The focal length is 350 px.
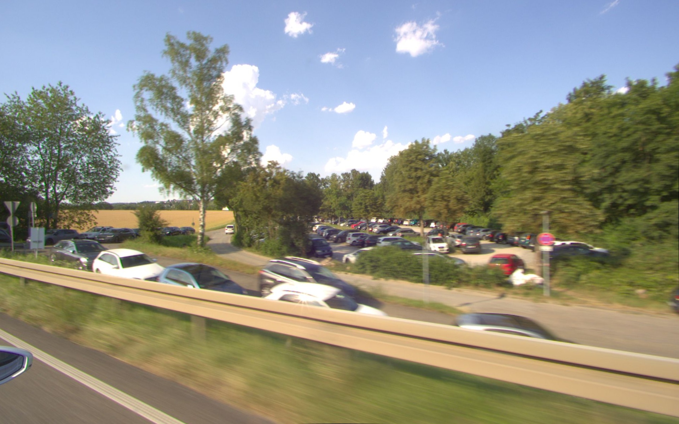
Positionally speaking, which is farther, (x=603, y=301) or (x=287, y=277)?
(x=603, y=301)

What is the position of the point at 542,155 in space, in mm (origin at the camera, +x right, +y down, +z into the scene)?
(10434, -3108, 17915)

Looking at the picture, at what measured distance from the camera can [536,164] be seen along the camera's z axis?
18.1m

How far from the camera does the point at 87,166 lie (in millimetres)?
35337

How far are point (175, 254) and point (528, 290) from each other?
22263 mm

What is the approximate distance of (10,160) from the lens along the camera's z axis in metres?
29.8

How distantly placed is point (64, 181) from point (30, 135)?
4514 mm

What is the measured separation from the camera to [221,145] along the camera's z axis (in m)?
23.1

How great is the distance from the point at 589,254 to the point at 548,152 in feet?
35.7

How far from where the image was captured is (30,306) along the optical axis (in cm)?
578

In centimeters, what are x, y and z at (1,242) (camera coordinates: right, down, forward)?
(-1923, 131, 1973)

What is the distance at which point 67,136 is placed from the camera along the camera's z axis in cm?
3394

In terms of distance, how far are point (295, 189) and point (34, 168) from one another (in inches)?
974

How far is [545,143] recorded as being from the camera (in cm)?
1867

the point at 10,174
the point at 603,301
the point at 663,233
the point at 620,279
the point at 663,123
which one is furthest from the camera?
the point at 10,174

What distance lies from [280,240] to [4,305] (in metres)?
26.2

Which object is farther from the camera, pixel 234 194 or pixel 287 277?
pixel 234 194

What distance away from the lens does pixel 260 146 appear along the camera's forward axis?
2694 centimetres

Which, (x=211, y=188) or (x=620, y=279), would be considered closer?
(x=620, y=279)

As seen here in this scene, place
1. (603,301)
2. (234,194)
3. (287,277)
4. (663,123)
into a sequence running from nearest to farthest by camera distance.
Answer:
(287,277) < (603,301) < (663,123) < (234,194)

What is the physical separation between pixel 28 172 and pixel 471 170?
6135 cm

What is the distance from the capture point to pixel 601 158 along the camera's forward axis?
27.1 meters

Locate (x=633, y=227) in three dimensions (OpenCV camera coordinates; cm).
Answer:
(2282, 64, 2702)
